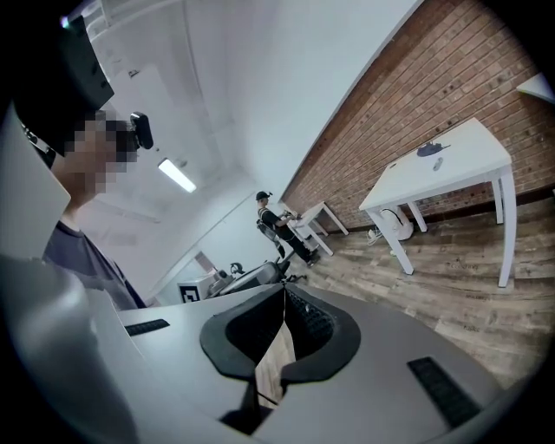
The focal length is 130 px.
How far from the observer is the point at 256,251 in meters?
3.489

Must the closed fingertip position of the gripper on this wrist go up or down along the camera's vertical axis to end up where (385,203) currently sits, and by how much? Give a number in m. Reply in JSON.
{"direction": "up", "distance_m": 0.143}

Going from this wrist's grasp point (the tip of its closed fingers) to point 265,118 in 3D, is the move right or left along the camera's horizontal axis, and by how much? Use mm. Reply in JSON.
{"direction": "left", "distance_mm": 223}

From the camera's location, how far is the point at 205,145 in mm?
2221

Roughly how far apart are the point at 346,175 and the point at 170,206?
4286 mm

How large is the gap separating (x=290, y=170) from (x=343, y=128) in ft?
3.543

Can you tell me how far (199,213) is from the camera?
3281mm

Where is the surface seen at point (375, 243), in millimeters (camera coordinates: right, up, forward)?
(1148, -282, 1414)

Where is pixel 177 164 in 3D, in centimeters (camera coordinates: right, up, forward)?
(-184.9, 98.3, 182.6)

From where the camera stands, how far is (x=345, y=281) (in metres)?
1.329

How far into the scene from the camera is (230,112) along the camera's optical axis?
1879 mm

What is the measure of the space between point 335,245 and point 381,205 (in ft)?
5.637

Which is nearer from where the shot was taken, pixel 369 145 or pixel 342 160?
pixel 369 145

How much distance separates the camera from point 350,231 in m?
2.130

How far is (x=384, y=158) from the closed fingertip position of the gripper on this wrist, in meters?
1.359

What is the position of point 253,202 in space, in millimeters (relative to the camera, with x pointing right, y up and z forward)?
(-827, 507, 3622)

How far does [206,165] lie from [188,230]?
1.832 m

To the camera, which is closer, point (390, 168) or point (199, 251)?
point (390, 168)

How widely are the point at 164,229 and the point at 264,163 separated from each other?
337.8 cm

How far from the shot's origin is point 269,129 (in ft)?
5.286

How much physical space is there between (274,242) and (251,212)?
1.602 meters

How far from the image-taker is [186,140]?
180.9 centimetres

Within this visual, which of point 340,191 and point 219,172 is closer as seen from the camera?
point 340,191

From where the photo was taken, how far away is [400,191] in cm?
51.0

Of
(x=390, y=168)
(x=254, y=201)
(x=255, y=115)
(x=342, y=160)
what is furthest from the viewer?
(x=254, y=201)

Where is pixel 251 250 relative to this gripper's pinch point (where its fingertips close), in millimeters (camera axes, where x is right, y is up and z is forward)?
(-864, -760, 3365)

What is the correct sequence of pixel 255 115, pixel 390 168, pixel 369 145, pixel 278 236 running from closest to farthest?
1. pixel 390 168
2. pixel 369 145
3. pixel 255 115
4. pixel 278 236
